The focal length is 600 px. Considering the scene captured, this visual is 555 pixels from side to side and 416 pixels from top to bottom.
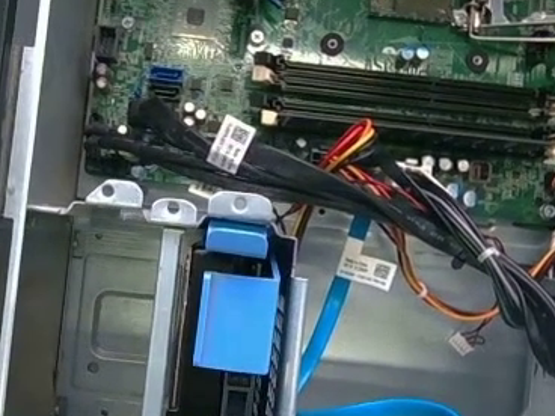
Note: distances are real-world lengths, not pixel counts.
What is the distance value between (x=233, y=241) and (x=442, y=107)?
18.4 centimetres

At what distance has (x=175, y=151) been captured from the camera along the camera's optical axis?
24.6 centimetres

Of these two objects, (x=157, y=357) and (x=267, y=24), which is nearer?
(x=157, y=357)

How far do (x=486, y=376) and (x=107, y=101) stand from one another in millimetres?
245

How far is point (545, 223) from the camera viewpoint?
321 mm

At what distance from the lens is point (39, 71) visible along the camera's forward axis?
15.1cm

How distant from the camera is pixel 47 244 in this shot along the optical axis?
257 mm

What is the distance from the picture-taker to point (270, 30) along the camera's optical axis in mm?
309

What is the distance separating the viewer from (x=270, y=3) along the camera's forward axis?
309mm

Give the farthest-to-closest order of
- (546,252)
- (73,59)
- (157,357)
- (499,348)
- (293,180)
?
1. (499,348)
2. (546,252)
3. (73,59)
4. (293,180)
5. (157,357)

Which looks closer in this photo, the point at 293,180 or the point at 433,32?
the point at 293,180

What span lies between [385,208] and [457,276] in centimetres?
10.2

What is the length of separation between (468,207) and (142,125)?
0.167 m

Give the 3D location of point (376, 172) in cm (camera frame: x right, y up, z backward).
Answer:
(4.2, 1.5, -26.6)

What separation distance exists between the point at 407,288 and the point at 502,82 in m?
0.117

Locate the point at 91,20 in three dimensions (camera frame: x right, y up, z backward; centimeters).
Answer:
(-9.2, 9.3, -28.9)

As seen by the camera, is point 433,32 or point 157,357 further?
point 433,32

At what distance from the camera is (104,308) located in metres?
0.308

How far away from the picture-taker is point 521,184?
12.61 inches

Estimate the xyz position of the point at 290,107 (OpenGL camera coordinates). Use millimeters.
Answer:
(6, 50, -300)

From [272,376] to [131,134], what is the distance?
14.3 centimetres

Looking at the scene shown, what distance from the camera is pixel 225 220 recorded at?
0.166 meters

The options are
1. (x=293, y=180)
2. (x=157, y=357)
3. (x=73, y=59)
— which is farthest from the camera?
(x=73, y=59)
